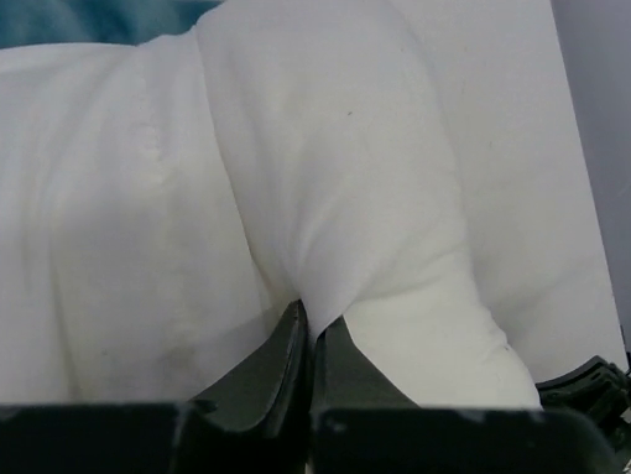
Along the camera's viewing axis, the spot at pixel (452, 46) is 511 millimetres out.
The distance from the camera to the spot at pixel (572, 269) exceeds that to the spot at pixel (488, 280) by 82 millimetres.
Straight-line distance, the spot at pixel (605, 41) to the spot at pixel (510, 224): 302 millimetres.
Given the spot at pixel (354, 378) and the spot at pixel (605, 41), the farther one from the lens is the spot at pixel (605, 41).
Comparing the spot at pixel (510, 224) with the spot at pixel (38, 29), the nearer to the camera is the spot at pixel (38, 29).
